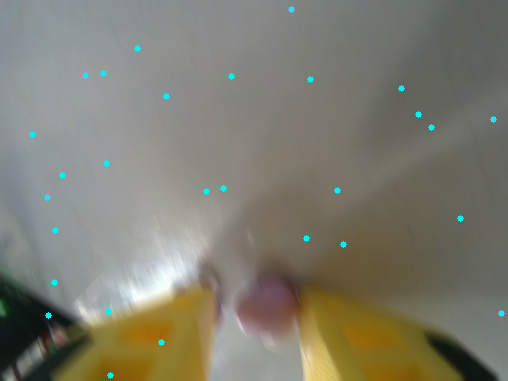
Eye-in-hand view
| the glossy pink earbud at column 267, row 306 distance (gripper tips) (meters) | 0.009 |
